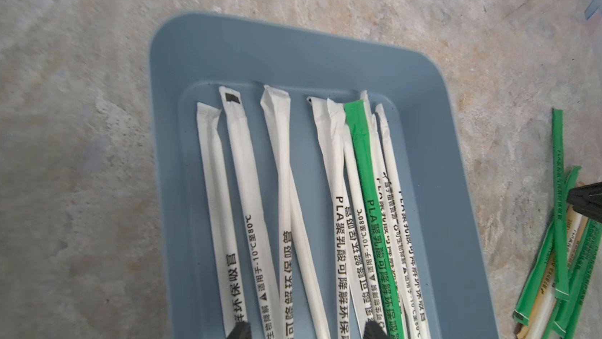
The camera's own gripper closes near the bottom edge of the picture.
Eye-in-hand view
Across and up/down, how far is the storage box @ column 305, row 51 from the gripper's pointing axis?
Left 0.3 centimetres / up 9.2 centimetres.
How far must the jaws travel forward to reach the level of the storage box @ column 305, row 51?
About 9.8 centimetres.
